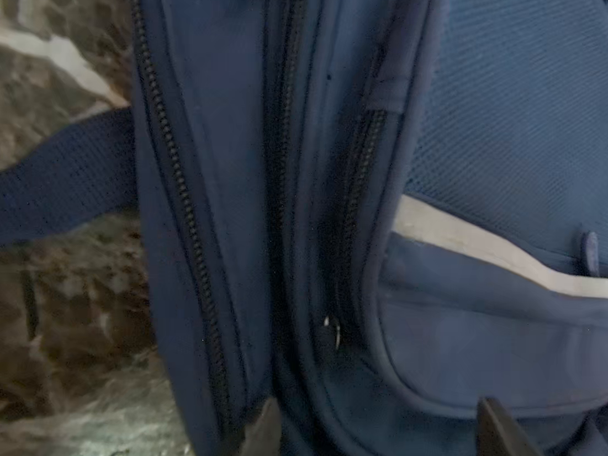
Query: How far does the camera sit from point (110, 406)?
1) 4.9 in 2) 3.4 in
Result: 1
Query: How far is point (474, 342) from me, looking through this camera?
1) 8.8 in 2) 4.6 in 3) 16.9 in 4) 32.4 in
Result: 2
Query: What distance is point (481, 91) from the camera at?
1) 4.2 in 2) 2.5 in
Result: 1
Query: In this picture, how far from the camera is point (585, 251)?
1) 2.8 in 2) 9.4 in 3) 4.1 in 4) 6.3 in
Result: 4
